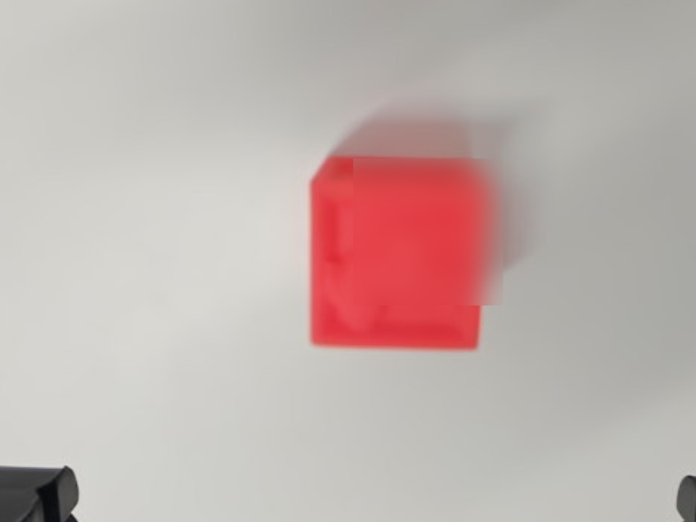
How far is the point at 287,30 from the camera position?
264 millimetres

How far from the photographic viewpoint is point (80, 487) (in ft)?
1.039

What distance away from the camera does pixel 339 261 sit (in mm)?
233

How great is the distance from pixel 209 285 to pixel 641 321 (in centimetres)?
16.5

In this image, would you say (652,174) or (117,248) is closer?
(652,174)

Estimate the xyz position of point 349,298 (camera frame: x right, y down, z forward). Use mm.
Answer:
(0, 12, 235)

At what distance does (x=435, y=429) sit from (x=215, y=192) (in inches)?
4.98

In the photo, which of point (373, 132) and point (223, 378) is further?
point (223, 378)

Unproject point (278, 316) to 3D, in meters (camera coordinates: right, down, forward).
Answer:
(-0.027, 0.022, 0.291)

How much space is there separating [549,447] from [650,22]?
0.535ft

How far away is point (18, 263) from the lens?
293 mm

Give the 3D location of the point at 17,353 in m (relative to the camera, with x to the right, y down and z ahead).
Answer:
(-0.129, 0.037, 0.303)

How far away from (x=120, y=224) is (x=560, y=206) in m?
0.162

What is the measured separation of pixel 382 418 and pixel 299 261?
0.072 meters

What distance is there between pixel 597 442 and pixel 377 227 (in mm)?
140

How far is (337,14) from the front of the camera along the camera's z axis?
261 mm

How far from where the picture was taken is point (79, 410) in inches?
12.11

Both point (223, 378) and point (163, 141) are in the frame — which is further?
point (223, 378)

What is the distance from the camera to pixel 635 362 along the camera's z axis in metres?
0.285

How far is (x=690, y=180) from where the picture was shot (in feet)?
0.873

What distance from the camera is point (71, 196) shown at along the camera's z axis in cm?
28.5
